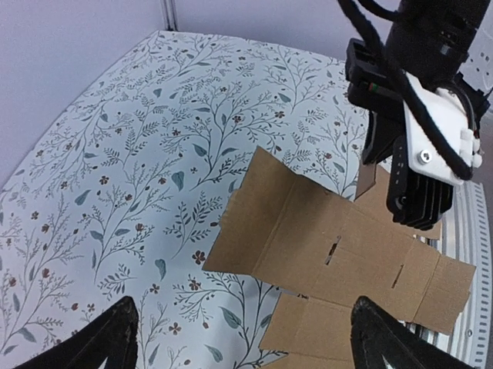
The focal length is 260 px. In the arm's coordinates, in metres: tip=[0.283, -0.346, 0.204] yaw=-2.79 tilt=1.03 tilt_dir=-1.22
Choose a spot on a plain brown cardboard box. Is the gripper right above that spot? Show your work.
Plain brown cardboard box: pixel (283, 223)
Spot straight below the gripper: (244, 329)
Gap right in the picture: about 0.033 m
Gap up in the picture: about 0.085 m
Picture right, in the arm's axes = (cos(yaw), sin(yaw)) = (cos(-2.79), sin(-2.79)) = (-0.939, -0.344)
Picture up, in the arm's axes = (-sin(yaw), cos(yaw)) = (0.344, -0.939)
Move = gap right * picture right + gap up * picture up = 0.033 * (-0.939, -0.344) + 0.085 * (0.344, -0.939) = (-0.002, -0.091) m
Target = tip + move = (0.283, -0.346) + (-0.002, -0.091) = (0.281, -0.437) m
Distance to move = sqrt((-0.002)^2 + (-0.091)^2) = 0.091 m
Lined up (within 0.02 m)? 0.091 >= 0.02, so no
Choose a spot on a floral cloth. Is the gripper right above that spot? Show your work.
Floral cloth: pixel (112, 207)
Spot straight below the gripper: (244, 329)
Gap right in the picture: about -0.193 m
Gap up in the picture: about 0.153 m
Picture right, in the arm's axes = (cos(yaw), sin(yaw)) = (cos(-2.79), sin(-2.79)) = (-0.939, -0.344)
Picture up, in the arm's axes = (-sin(yaw), cos(yaw)) = (0.344, -0.939)
Move = gap right * picture right + gap up * picture up = -0.193 * (-0.939, -0.344) + 0.153 * (0.344, -0.939) = (0.234, -0.077) m
Target = tip + move = (0.283, -0.346) + (0.234, -0.077) = (0.517, -0.423) m
Distance to move = sqrt(0.234^2 + (-0.077)^2) = 0.246 m
Lined up (within 0.02 m)? 0.246 >= 0.02, so no
